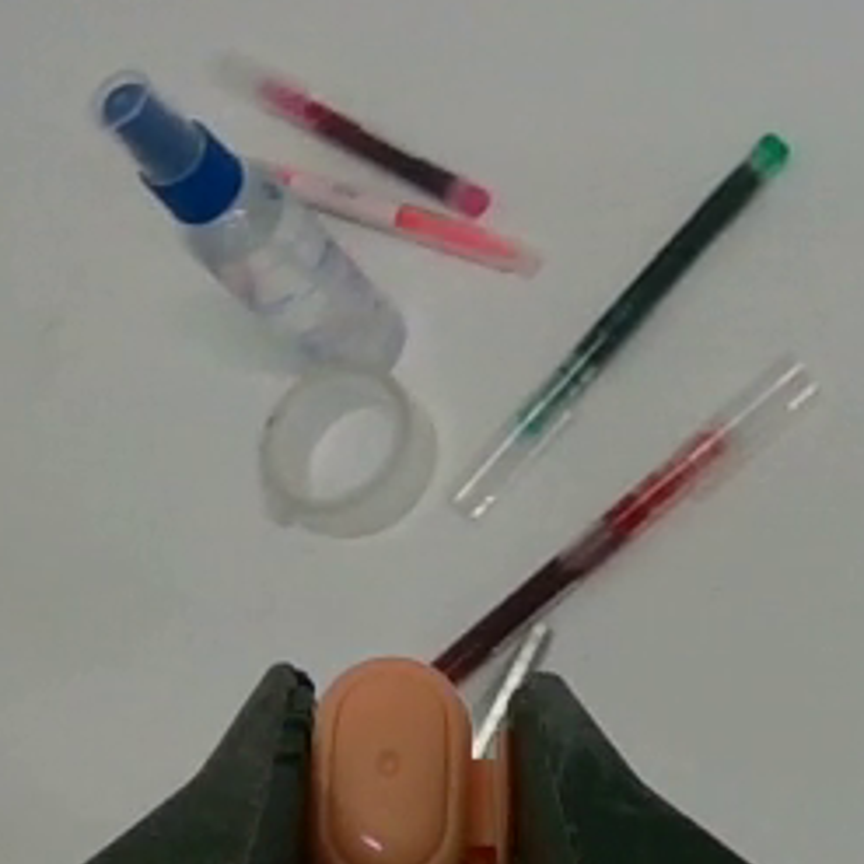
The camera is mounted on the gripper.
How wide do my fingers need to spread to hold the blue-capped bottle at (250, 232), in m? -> 0.028 m
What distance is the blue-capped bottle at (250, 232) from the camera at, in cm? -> 36.5 cm
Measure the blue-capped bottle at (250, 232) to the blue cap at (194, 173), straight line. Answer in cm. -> 2.4 cm
